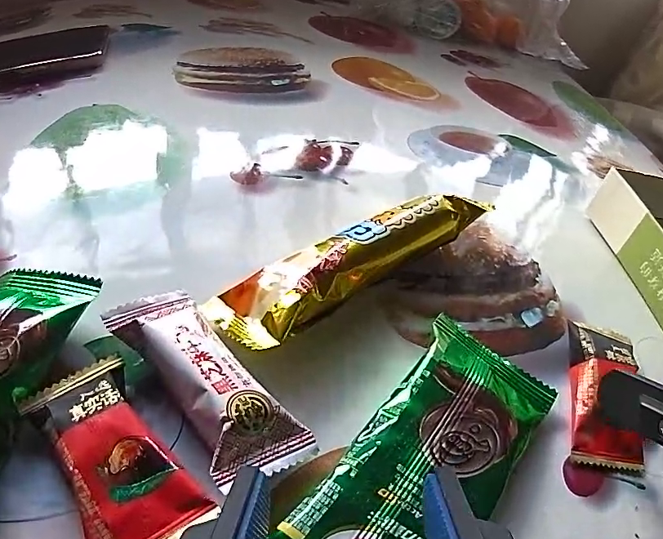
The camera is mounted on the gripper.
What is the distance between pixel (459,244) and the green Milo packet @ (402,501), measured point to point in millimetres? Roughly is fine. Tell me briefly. distance from pixel (459,244) to the green Milo packet @ (402,501) is roughly 137 millimeters
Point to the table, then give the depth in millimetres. (198,150), 248 millimeters
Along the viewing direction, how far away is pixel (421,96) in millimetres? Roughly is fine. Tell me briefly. The estimated depth of pixel (421,96) from the camera is 348 millimeters.
